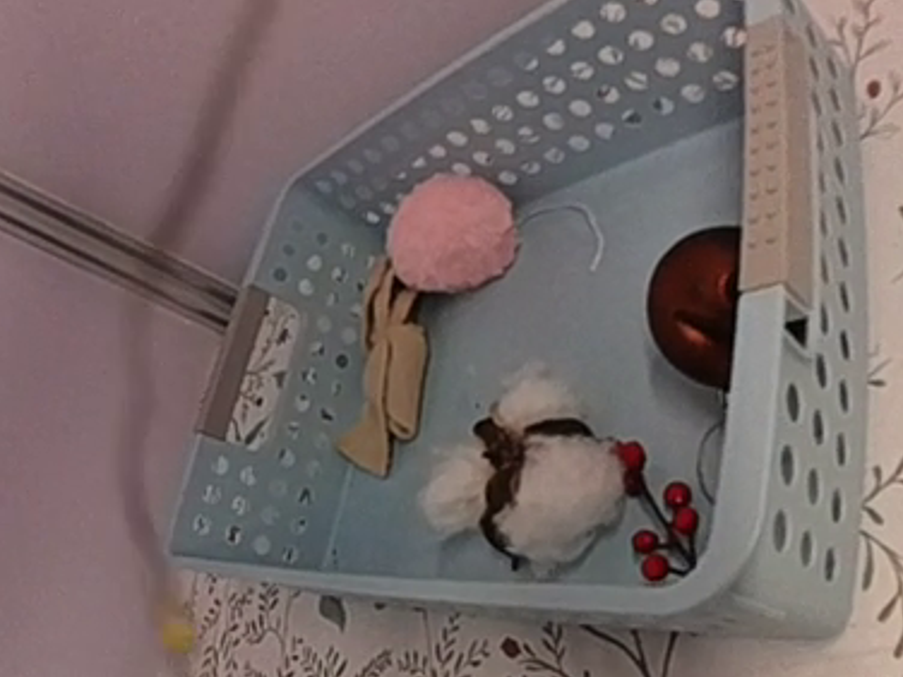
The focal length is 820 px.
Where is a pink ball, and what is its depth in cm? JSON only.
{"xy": [452, 238], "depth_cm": 35.6}
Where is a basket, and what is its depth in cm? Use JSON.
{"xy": [671, 99], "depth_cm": 29.0}
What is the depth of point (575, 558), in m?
0.261
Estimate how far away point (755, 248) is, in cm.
15.7
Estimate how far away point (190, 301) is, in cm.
68.5
